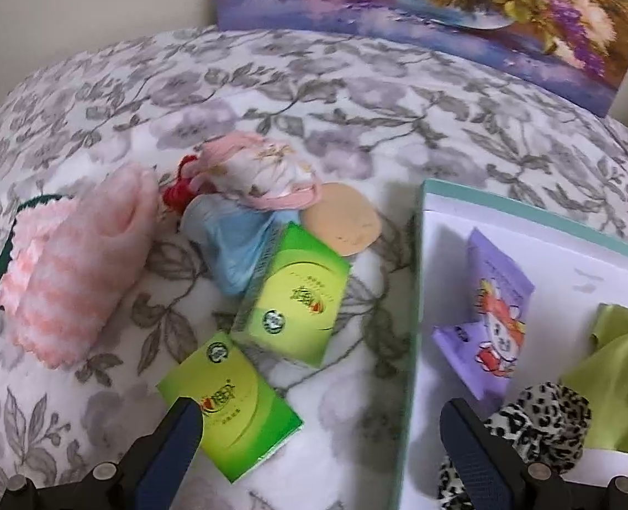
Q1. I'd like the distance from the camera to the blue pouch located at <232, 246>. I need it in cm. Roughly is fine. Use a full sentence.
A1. The blue pouch located at <232, 246> appears at a camera distance of 16 cm.

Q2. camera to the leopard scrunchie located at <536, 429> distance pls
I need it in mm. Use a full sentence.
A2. The camera sees the leopard scrunchie located at <536, 429> at a depth of 119 mm.

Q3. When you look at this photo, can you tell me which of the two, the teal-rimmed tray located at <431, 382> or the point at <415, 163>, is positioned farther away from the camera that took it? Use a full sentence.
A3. Checking the teal-rimmed tray located at <431, 382> against the point at <415, 163>, the farther from the camera turns out to be the point at <415, 163>.

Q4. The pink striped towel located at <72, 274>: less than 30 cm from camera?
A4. Yes.

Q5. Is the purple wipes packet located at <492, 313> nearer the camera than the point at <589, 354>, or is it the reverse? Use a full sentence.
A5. Of the two, the purple wipes packet located at <492, 313> and the point at <589, 354>, the one nearest the camera is the purple wipes packet located at <492, 313>.

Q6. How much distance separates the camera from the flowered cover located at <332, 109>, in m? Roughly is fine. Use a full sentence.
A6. In this image, the depth of the flowered cover located at <332, 109> is roughly 0.29 m.

